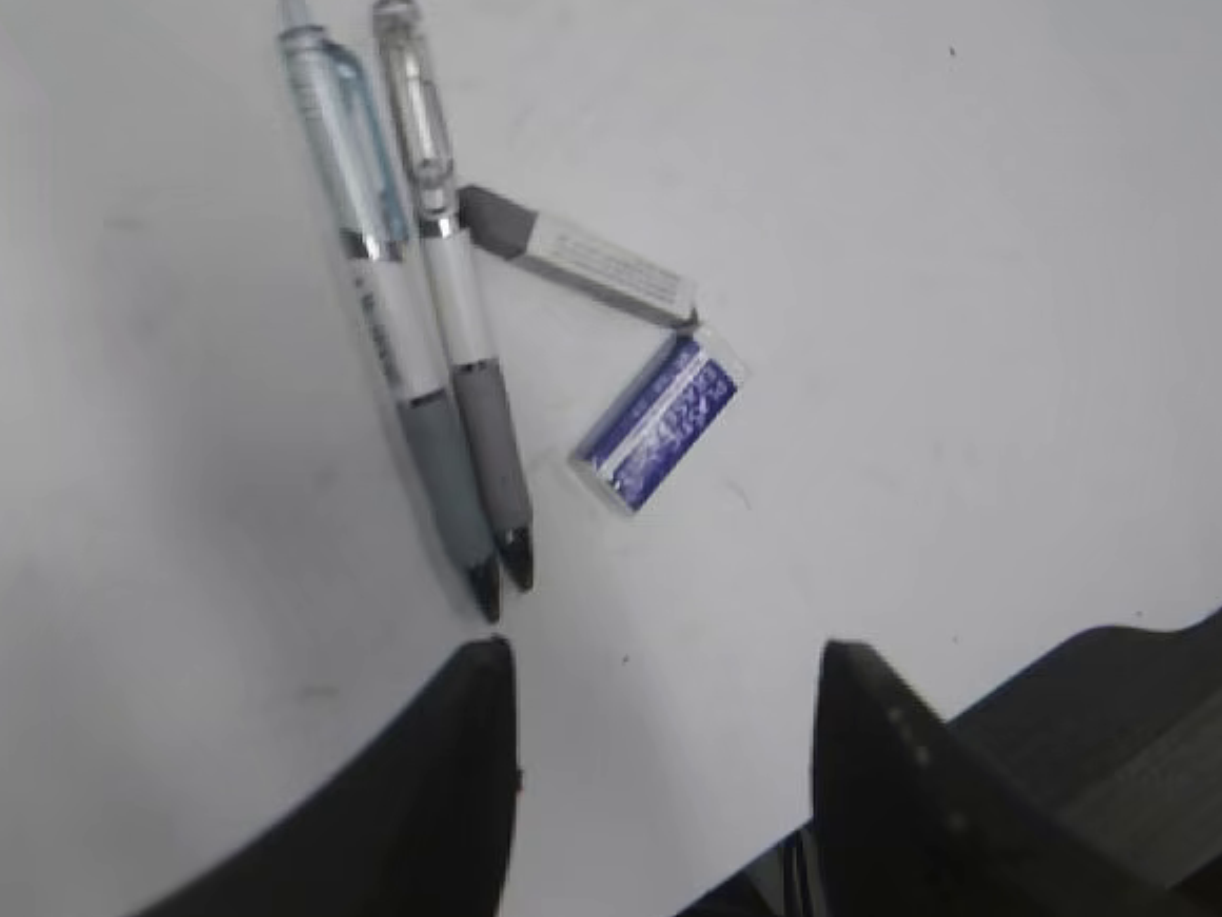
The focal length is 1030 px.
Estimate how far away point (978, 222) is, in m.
0.303
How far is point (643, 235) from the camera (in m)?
0.257
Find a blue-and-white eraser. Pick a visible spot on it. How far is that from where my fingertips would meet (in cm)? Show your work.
Where the fingertips would meet: at (667, 743), depth ≈ 12.0 cm
Blue-and-white eraser: at (692, 380), depth ≈ 25.4 cm
Forward = object depth − fingertip depth = 25.4 − 12.0 = 13.4 cm
Right of the fingertips ≈ 0.9 cm
Down from the fingertips ≈ -4.9 cm
Total distance = √(forward² + right² + down²) = √(13.4² + 0.9² + (-4.9)²) = 14.3 cm
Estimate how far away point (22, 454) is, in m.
0.201
